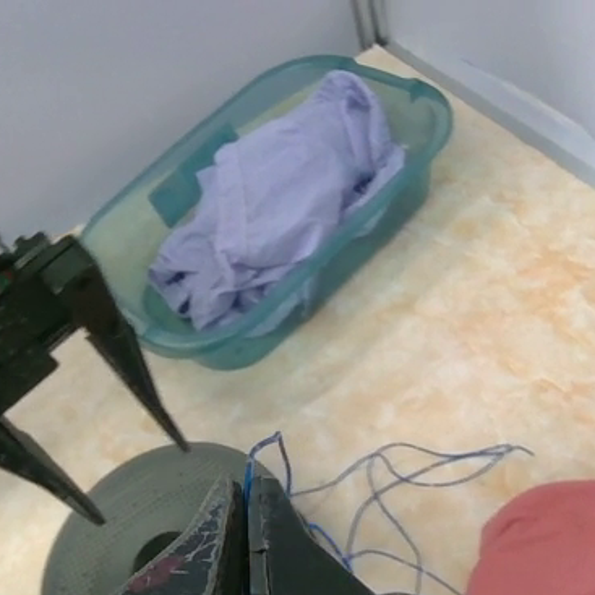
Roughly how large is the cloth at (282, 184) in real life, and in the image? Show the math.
Real size ≈ 29.1 cm
Opposite edges: (164, 297), (376, 97)
Size in pixels = sqrt((376 - 164)^2 + (297 - 97)^2) = 291 px
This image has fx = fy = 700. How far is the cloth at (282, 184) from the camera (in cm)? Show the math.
Depth = focal length * real size / size in pixels = 700 * 29.1 / 291 = 70.0 cm
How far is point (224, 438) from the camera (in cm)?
62.0
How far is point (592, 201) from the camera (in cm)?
64.0
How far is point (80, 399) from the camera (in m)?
0.70
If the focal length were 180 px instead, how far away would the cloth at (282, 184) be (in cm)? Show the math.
Depth = focal length * real size / size in pixels = 180 * 29.1 / 291 = 18.0 cm
